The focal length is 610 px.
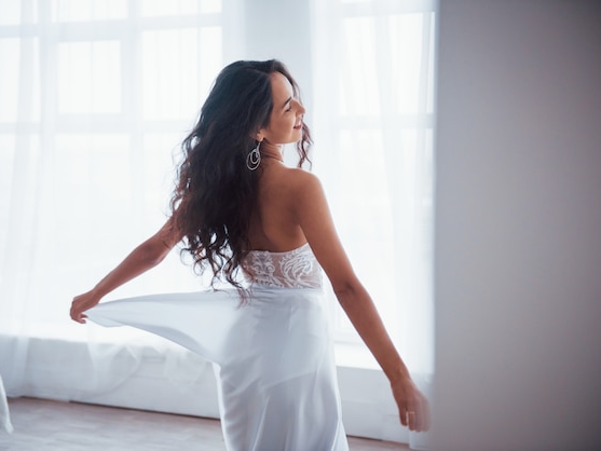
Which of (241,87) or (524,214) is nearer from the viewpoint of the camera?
(241,87)

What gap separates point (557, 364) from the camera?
9.43 ft

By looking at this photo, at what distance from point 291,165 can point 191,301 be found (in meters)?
1.59

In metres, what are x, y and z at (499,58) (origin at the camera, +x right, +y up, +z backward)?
(0.93, 0.78, -2.89)

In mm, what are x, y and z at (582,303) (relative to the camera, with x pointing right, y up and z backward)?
(1293, -359, -2840)

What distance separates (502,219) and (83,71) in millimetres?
2565

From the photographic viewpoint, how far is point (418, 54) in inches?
117

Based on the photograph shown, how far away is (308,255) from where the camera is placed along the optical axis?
1.67m

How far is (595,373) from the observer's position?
283 centimetres

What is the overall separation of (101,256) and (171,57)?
4.11 feet

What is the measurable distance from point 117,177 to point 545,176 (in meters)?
2.38

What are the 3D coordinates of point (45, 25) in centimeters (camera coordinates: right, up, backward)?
(-155, 122, -372)

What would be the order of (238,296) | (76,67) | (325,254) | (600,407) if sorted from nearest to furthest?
(325,254)
(238,296)
(600,407)
(76,67)

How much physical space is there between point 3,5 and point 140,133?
1.30 m

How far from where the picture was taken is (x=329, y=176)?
3200 millimetres

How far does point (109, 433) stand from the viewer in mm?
3282

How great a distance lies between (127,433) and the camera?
3.29 metres

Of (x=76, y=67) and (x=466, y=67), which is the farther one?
(x=76, y=67)

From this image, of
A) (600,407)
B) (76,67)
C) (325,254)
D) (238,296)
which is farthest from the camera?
(76,67)

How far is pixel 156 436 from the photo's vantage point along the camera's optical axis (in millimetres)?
3248

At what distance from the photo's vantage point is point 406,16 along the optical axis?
9.80ft

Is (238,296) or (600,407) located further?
(600,407)

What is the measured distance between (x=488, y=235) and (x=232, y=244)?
1.68 meters
